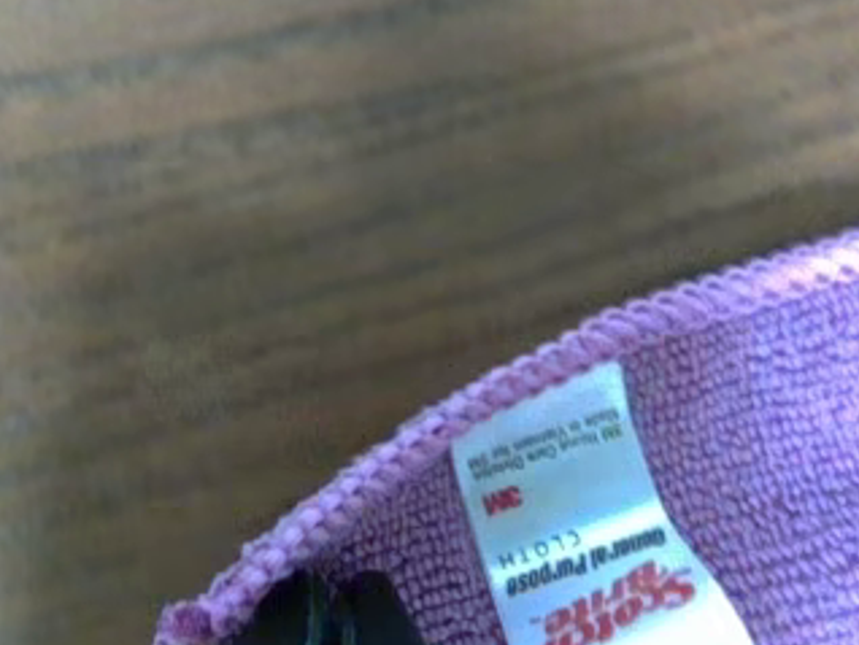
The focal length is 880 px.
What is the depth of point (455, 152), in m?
0.105
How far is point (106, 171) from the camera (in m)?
0.107
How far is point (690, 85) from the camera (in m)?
0.105
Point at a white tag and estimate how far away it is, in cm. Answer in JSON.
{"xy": [628, 635], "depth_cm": 9.8}
